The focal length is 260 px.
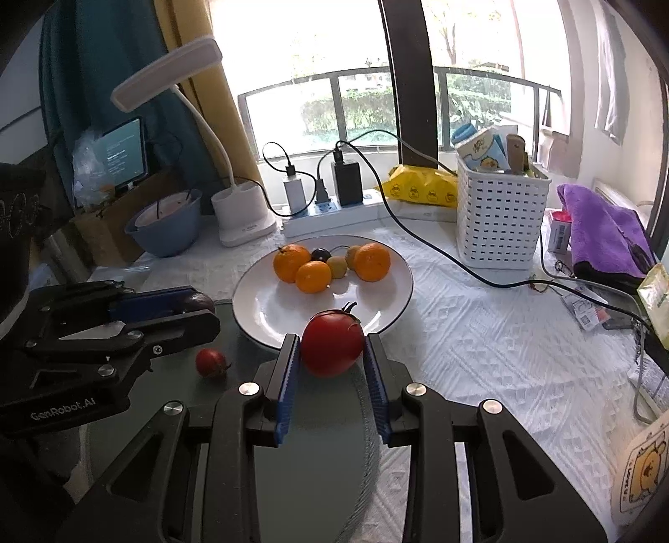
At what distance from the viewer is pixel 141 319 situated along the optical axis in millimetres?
125

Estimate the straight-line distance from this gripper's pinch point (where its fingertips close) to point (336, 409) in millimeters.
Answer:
78

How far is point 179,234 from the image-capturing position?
38.3 cm

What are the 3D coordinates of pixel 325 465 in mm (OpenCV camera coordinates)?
(-3, 130, 138)

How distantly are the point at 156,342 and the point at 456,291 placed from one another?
0.257 metres

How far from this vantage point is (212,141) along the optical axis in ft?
1.251

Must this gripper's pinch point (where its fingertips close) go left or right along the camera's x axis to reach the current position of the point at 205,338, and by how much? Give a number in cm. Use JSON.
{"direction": "left", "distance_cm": 6.8}

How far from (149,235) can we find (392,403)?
17.17 inches

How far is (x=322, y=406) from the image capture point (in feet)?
0.579

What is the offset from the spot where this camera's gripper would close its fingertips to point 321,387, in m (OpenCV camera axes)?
(-0.008, 0.054, 0.061)

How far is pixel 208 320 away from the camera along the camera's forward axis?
0.123 meters

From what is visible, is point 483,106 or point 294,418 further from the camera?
point 483,106

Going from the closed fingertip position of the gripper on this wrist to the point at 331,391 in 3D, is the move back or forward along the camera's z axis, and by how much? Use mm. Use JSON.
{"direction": "forward", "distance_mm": 56}

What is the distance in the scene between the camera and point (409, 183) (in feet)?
1.162

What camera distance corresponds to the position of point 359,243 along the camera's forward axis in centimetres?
30.1

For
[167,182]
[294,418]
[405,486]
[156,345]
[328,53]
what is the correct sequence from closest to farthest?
[156,345], [405,486], [294,418], [167,182], [328,53]

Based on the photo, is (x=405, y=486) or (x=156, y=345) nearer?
(x=156, y=345)

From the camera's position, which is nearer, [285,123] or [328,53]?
[328,53]

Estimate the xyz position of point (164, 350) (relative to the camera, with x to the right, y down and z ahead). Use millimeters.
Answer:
(-78, 36, 99)

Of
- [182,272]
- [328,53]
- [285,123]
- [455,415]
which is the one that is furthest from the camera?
[285,123]

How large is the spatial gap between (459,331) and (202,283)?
32.3cm

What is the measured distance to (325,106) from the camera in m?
1.577

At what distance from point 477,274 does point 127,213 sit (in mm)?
598

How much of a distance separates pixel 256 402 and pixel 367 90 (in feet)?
6.342

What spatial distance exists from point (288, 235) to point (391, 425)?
1.156 feet

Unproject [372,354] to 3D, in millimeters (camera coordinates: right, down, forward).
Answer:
(17, 34, 102)

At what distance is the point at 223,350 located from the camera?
231mm
